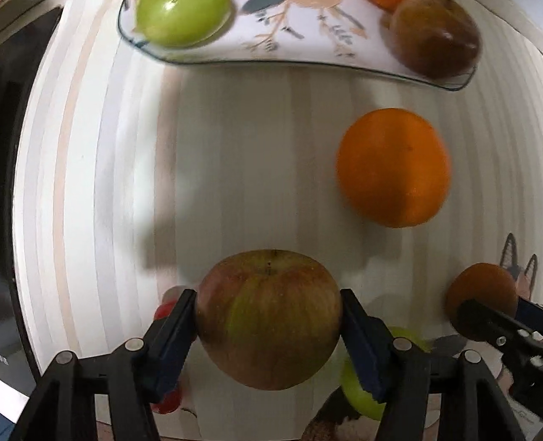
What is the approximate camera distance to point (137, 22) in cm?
9.6

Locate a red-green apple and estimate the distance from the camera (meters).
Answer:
(268, 318), 0.083 meters

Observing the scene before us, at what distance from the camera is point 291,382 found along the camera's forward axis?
0.291 feet

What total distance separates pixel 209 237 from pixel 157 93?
3.91 inches

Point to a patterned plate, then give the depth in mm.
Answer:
[306, 36], 140 mm

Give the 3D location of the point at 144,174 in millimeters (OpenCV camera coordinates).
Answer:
(-75, -28, 139)

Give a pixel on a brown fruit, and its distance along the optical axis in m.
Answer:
(434, 34), 0.099 m

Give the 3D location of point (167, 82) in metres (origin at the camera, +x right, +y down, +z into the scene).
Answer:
(-0.067, -0.090, 0.140)

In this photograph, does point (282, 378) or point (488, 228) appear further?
point (488, 228)

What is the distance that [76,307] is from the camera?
134 millimetres

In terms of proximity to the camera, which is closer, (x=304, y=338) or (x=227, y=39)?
(x=304, y=338)

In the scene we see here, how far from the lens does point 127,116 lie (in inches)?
5.45

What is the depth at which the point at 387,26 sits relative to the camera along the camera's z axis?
0.478 ft

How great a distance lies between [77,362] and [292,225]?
0.407 feet

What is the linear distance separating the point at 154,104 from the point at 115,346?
162 mm

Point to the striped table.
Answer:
(243,158)

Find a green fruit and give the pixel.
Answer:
(182, 5)

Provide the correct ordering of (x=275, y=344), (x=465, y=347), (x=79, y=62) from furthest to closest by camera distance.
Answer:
(x=465, y=347), (x=79, y=62), (x=275, y=344)

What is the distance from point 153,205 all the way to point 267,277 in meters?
0.09

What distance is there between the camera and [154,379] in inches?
2.33

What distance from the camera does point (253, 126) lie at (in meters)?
0.14

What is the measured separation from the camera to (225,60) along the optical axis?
0.12 metres
